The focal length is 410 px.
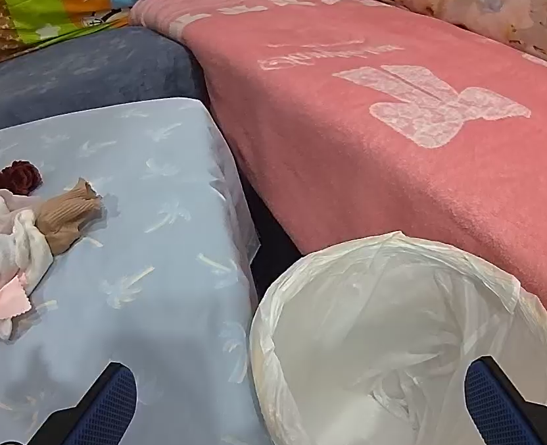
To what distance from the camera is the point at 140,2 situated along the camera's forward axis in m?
1.02

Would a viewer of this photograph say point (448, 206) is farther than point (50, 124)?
No

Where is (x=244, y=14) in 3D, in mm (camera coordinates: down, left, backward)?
(-467, 72, -833)

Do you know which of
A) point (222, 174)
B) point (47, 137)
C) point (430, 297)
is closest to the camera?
point (430, 297)

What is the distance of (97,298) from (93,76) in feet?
2.03

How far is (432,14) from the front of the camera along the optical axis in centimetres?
102.8

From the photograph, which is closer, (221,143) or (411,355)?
(411,355)

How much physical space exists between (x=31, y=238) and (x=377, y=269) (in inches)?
12.15

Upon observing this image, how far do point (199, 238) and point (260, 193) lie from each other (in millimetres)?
327

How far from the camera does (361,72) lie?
57.5 cm

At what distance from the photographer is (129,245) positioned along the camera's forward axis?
35.9 centimetres

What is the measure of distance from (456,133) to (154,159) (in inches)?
14.22

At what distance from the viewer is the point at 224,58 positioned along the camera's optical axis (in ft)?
2.22

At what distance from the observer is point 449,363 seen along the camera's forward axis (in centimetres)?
38.0

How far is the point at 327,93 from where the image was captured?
1.667 ft

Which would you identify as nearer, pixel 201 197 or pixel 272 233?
pixel 201 197

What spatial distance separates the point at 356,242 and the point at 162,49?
0.71m

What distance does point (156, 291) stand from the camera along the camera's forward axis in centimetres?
31.9

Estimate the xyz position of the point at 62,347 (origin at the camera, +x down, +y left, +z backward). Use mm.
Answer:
(93, 165, -275)

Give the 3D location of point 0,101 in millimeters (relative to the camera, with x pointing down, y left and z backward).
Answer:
(-255, 552, -665)

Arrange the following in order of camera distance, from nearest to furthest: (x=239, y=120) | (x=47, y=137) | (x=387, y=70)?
(x=47, y=137), (x=387, y=70), (x=239, y=120)

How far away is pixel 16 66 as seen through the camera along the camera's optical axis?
843 millimetres

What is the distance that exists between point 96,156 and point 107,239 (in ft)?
0.53
